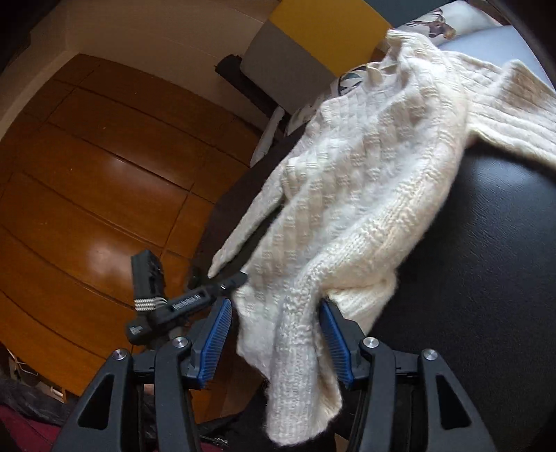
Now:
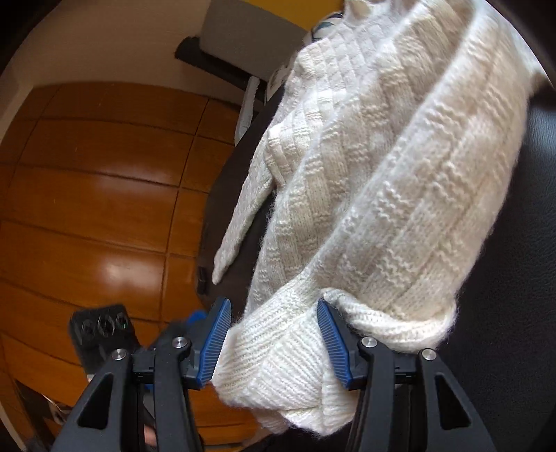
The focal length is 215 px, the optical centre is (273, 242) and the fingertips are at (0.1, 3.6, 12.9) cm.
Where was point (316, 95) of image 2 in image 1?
[327, 141]
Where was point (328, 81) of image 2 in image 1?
[338, 131]
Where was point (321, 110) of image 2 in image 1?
[328, 153]
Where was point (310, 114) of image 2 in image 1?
[320, 154]
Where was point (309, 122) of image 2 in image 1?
[318, 159]
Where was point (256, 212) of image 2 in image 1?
[263, 220]
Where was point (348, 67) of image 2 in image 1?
[354, 124]
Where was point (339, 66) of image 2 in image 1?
[348, 121]
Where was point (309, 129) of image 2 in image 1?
[317, 165]
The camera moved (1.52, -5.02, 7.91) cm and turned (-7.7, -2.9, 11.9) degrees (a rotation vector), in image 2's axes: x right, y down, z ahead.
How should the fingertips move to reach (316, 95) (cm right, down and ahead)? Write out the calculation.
Match in image 1: (327, 141)
Lens distortion: too large to triangulate
Estimated depth ≈ 20.2 cm
Right of the camera ≈ 5.0 cm
Down from the camera ≈ -17.0 cm
Offset = (right, down, depth) - fingertips = (5.0, -17.0, 20.2) - (0.1, 3.6, 12.9) = (4.9, -20.6, 7.3) cm
Between the fingers? no
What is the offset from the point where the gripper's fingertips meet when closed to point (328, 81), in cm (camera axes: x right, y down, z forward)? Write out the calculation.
Match in image 1: (338, 131)
Lens distortion: too large to triangulate
Estimated depth ≈ 19.2 cm
Right of the camera ≈ 6.5 cm
Down from the camera ≈ -18.8 cm
Offset = (right, down, depth) - fingertips = (6.5, -18.8, 19.2) - (0.1, 3.6, 12.9) = (6.4, -22.4, 6.3) cm
Between the fingers? no
